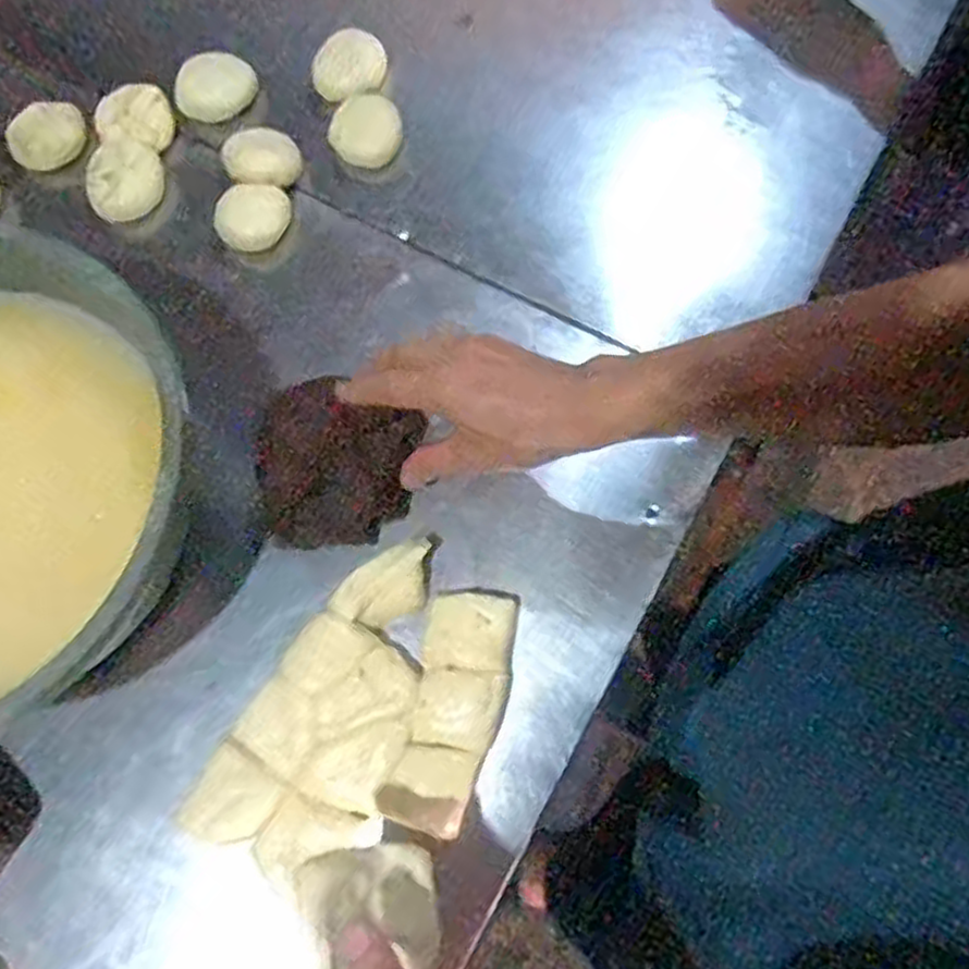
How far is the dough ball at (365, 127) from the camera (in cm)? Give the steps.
Endpoints: (365, 93), (365, 170)
Real size ≈ 5.7 cm
Size in pixels = 170 - 93 = 77 px
Focal length ≈ 810 px
Depth = focal length * real size / size in pixels = 810 * 5.7 / 77 = 60.0 cm
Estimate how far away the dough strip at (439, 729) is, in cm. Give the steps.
Endpoints: (486, 590), (419, 832)
Real size ≈ 14.7 cm
Size in pixels = sqrt((486 - 419)^2 + (832 - 590)^2) = 251 px
Depth = focal length * real size / size in pixels = 810 * 14.7 / 251 = 47.4 cm
